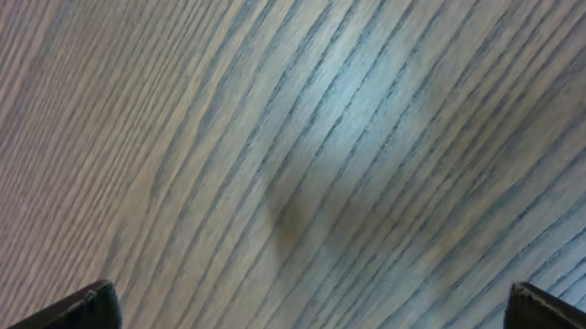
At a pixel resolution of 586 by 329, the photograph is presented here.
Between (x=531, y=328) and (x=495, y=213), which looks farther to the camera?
(x=495, y=213)

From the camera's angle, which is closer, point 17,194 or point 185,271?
point 185,271

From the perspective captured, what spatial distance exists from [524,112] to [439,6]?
0.05 meters

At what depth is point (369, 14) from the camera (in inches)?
6.08

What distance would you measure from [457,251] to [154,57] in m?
0.16

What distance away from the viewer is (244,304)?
0.622ft

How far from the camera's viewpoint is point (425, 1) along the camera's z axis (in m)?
0.15

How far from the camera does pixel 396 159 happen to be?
0.16 metres

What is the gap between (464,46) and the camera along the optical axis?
14.5 cm

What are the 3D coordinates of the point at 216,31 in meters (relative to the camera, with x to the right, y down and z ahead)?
(-0.033, -0.058, 0.176)

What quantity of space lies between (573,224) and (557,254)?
1.3cm

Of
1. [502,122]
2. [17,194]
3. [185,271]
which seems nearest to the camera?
[502,122]

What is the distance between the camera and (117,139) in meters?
0.20

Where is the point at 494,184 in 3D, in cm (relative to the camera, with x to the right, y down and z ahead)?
(7.6, 0.7, 14.8)

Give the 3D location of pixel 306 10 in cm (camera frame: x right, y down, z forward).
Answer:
(0.6, -6.3, 16.2)

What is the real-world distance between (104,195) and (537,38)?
204 millimetres

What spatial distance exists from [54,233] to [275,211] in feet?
0.42

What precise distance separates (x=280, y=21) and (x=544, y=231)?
0.13 m

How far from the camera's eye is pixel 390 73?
155 millimetres

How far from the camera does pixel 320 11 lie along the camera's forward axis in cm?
16.0

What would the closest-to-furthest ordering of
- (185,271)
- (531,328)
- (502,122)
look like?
(531,328) → (502,122) → (185,271)

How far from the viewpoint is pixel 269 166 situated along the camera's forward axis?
0.18 metres
